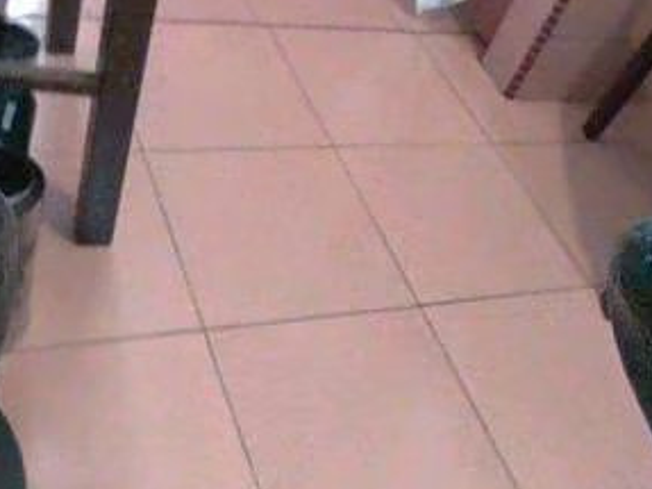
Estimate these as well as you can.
**Depth to the surface at <553, 17>, please.
(A) 69.7 centimeters (B) 279.6 centimeters (C) 560.2 centimeters (D) 139.6 centimeters**
(D) 139.6 centimeters

**Please report the distance between the lens and the surface at <628, 244>.
(A) 21.3 centimeters (B) 44.6 centimeters (C) 10.2 centimeters (D) 4.9 centimeters**
(C) 10.2 centimeters

**How much is the distance from the surface at <644, 285> to the surface at <500, 60>?
(A) 208.9 centimeters (B) 144.6 centimeters**
(B) 144.6 centimeters

**farther from camera: the surface at <332, 405> than the surface at <644, 285>?
(A) No (B) Yes**
(B) Yes

**How far is the surface at <628, 244> away from the surface at <332, 405>?
(A) 26.8 centimeters (B) 49.0 centimeters (C) 89.6 centimeters**
(C) 89.6 centimeters

**What's the camera's distance to the surface at <169, 196>?
(A) 650.1 centimeters (B) 359.2 centimeters (C) 198.5 centimeters (D) 109.7 centimeters**
(D) 109.7 centimeters

**Give me the range from the camera to the surface at <391, 453>.
(A) 97.0 centimeters (B) 35.4 centimeters (C) 58.6 centimeters**
(A) 97.0 centimeters

**In the actual world, the surface at <553, 17> is how far from the surface at <391, 453>?
(A) 193.9 centimeters (B) 75.1 centimeters (C) 120.7 centimeters (D) 46.8 centimeters**
(B) 75.1 centimeters

